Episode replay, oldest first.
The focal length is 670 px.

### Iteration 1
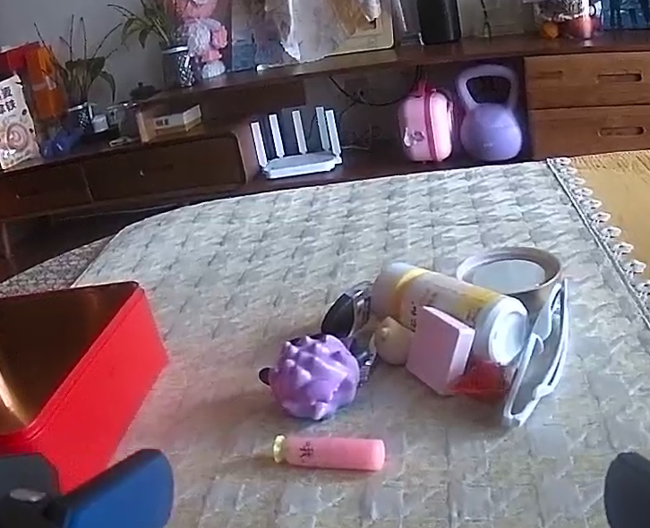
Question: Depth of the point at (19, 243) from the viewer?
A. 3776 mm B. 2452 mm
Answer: B

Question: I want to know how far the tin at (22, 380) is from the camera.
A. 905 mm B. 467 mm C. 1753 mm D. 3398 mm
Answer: B


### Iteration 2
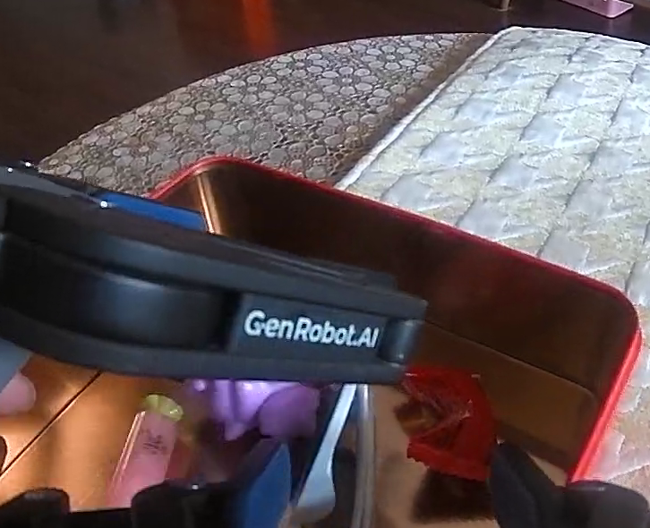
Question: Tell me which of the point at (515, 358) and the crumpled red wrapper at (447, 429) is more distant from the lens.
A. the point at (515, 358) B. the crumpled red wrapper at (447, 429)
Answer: A

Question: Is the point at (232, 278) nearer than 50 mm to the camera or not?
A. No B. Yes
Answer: A

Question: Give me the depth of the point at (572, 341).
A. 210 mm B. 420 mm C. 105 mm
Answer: A


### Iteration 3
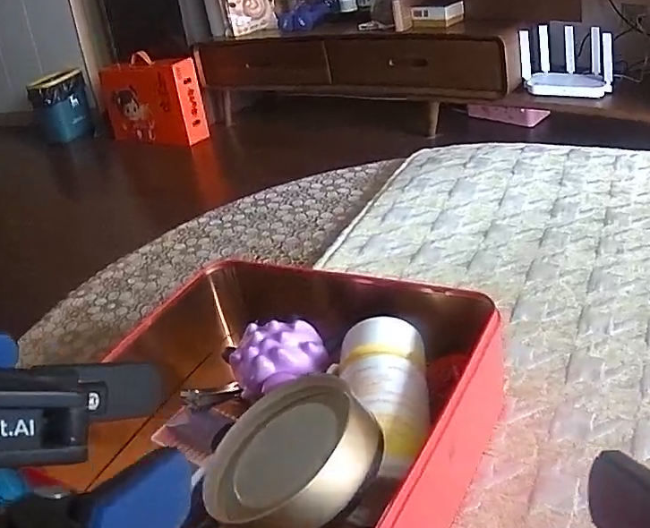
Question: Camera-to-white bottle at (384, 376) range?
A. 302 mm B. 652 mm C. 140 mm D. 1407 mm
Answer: A

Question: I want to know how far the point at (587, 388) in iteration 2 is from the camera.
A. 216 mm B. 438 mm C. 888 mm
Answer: A

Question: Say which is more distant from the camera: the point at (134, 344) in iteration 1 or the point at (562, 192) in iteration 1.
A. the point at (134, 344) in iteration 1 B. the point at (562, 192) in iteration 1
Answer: B

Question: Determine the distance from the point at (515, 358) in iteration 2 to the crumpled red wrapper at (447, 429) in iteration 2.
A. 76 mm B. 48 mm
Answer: B

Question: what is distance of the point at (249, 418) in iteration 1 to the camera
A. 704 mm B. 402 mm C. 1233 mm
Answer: B

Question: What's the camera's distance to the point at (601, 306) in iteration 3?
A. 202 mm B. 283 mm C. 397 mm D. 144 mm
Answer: C

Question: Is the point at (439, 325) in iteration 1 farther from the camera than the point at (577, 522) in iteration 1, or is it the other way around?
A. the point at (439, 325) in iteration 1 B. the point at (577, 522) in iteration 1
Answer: A

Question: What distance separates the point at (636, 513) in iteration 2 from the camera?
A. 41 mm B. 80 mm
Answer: B

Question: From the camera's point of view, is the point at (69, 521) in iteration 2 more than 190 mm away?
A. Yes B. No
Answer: B

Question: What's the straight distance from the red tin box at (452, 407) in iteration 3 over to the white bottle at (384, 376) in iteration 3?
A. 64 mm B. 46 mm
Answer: B

